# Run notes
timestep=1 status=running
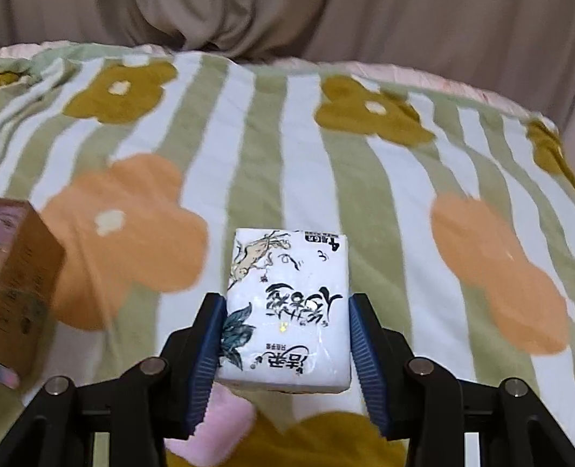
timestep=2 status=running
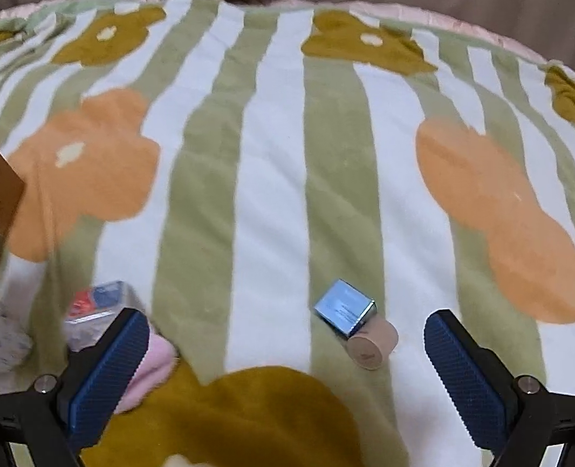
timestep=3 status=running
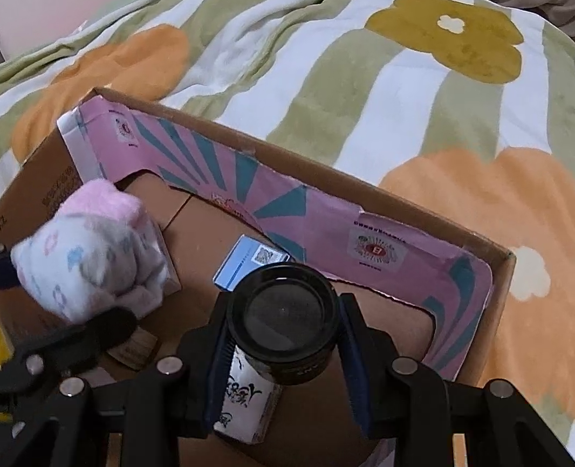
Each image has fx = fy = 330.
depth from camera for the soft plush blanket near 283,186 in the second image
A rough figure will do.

~32 cm.

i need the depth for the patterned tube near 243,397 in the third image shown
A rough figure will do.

~17 cm.

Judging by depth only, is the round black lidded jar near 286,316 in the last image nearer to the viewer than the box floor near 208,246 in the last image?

Yes.

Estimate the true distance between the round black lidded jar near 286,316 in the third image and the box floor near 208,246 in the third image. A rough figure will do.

~17 cm.

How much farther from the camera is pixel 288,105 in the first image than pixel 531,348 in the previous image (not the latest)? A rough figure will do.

43 cm.

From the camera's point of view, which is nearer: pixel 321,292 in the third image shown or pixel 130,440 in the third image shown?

Pixel 130,440 in the third image shown.

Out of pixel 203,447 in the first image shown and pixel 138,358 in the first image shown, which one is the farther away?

Pixel 138,358 in the first image shown.

